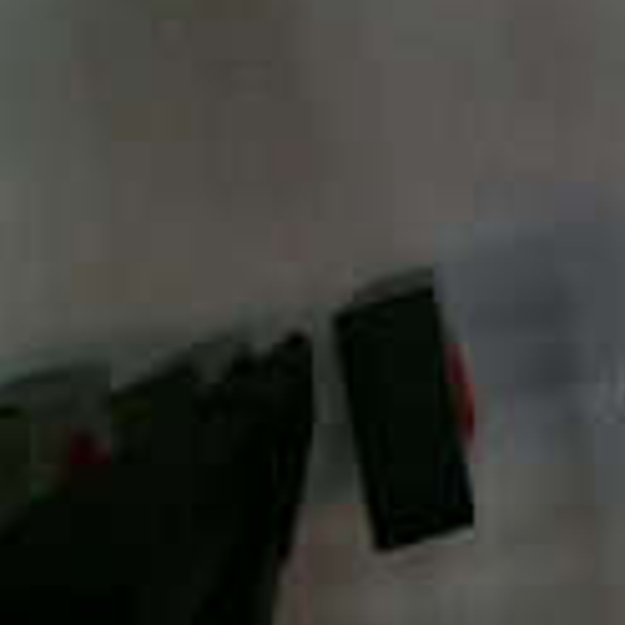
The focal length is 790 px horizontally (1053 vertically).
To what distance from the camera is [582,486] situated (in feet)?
0.597

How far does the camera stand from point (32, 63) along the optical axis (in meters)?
0.196

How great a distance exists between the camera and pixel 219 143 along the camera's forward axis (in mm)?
190

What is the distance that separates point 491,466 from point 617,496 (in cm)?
3.1

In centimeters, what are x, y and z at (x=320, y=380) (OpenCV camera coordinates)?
(0.2, 1.2, 19.0)

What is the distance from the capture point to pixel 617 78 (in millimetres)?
171

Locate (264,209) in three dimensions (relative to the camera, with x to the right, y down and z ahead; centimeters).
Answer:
(-1.1, -1.8, 18.9)

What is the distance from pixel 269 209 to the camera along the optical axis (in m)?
0.189

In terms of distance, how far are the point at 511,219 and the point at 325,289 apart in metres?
0.046

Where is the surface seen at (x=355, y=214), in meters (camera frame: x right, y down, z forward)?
(0.010, -0.017, 0.185)

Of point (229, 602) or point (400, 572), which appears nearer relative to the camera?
point (229, 602)

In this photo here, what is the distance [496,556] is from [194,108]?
107mm

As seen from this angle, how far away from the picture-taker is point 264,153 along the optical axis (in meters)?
0.188

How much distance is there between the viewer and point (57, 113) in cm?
19.6

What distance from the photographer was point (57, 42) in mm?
195

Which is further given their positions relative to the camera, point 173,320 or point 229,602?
point 173,320

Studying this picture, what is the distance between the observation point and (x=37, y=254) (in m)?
0.201

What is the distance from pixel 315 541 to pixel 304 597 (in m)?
0.011

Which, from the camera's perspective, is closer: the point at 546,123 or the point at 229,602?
the point at 229,602

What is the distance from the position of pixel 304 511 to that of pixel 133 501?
10.5 centimetres
